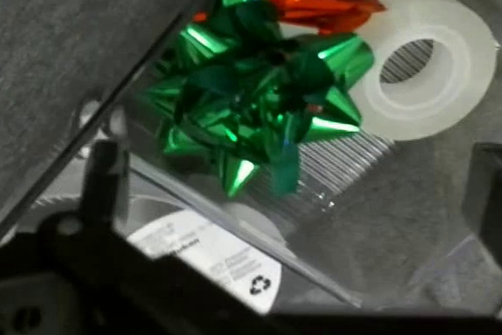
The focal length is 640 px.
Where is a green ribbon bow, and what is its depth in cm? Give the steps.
Pixel: (250, 98)
Opposite edges: (178, 39), (327, 139)
Apparent span = sqrt((327 - 178)^2 + (139 - 39)^2) = 179 px
Actual span: about 6.4 cm
Distance from the camera = focal length * actual span / apparent span = 640 * 6.4 / 179 = 22.9 cm
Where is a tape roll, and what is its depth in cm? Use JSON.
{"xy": [410, 109], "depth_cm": 23.6}
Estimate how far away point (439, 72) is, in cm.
23.2
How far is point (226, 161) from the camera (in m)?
0.237
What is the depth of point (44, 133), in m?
0.246
